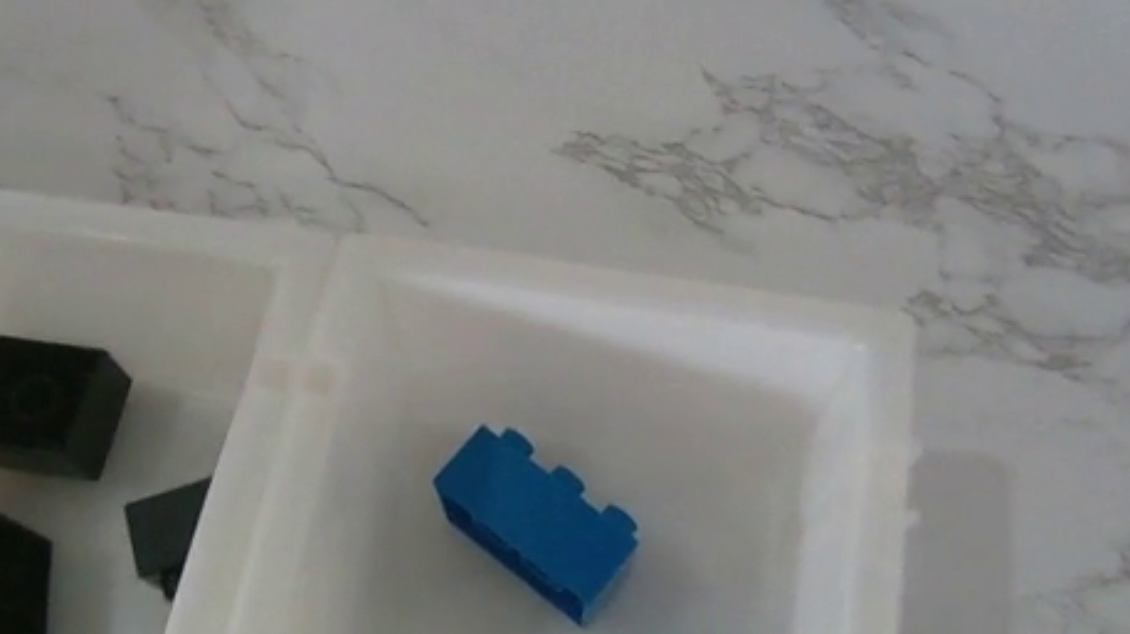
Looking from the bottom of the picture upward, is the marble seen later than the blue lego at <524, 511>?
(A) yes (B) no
(A)
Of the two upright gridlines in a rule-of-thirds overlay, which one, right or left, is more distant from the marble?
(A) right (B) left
(B)
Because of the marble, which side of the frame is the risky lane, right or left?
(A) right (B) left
(A)
